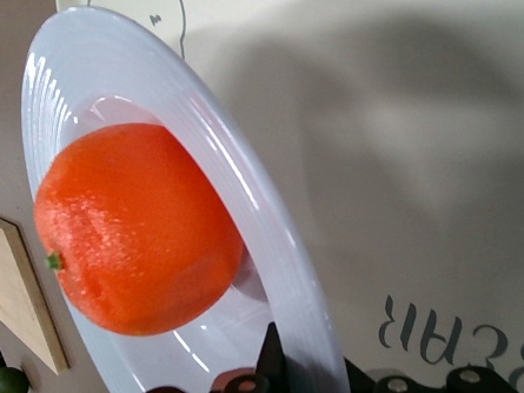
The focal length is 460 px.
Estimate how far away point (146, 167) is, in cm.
14.7
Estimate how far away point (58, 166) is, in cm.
15.1
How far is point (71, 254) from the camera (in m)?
0.145
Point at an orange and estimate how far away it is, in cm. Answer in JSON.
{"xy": [139, 233], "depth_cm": 14.1}
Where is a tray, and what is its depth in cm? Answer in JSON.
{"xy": [481, 72], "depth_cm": 15.0}
